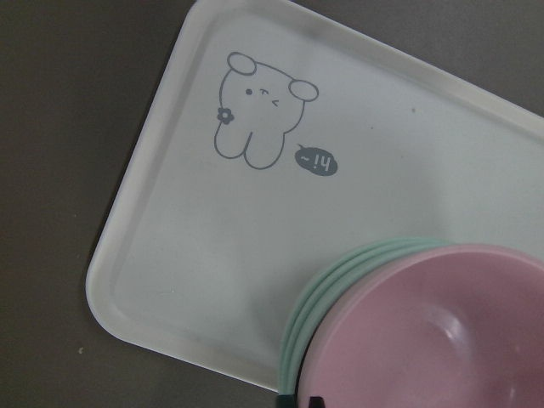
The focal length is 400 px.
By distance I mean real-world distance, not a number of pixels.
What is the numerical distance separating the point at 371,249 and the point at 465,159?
8.8 centimetres

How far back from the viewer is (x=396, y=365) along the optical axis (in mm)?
207

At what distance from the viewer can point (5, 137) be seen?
231 mm

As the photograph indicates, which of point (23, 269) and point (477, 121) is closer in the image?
point (23, 269)

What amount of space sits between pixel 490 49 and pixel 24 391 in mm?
366

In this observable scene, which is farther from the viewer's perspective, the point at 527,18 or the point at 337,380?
the point at 527,18

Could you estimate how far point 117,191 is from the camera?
23.9cm

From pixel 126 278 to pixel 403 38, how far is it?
0.758ft

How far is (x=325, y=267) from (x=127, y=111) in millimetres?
154

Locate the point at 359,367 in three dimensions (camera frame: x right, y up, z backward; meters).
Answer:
(0.044, -0.081, -0.199)

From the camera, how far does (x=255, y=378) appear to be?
9.84 inches

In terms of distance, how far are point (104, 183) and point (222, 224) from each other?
0.246 feet

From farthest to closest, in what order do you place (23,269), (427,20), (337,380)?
1. (427,20)
2. (23,269)
3. (337,380)

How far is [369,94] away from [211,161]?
0.359 feet

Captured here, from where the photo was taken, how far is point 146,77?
0.783 ft

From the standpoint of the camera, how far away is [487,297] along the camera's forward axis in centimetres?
19.6

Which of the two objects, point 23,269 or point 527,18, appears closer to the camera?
point 23,269

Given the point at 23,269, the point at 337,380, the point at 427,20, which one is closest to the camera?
the point at 337,380

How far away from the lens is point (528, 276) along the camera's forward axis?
0.608 feet

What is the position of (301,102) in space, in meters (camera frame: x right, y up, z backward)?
(0.018, 0.065, -0.249)

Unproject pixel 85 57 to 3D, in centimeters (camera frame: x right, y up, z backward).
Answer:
(-11.1, 8.9, -23.4)

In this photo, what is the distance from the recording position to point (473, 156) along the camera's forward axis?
262mm

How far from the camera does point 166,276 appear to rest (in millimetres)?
243
